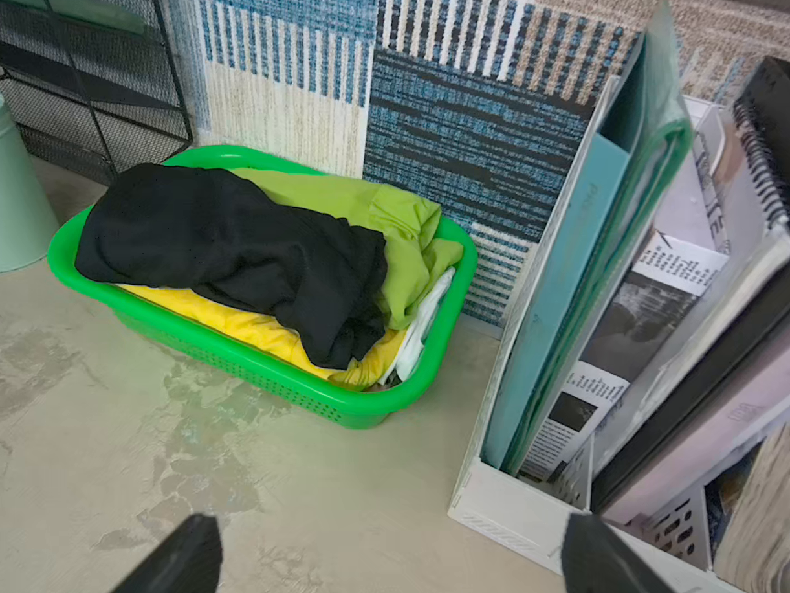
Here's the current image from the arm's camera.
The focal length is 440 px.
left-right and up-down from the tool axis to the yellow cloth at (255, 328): Left by 12 centimeters / down by 10 centimeters
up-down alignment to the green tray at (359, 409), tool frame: Down by 13 centimeters
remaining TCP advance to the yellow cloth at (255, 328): 25 centimeters
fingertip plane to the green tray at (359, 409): 20 centimeters
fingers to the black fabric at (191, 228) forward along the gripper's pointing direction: 28 centimeters
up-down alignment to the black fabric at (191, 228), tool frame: Down by 3 centimeters
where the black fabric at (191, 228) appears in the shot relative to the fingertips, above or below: Above
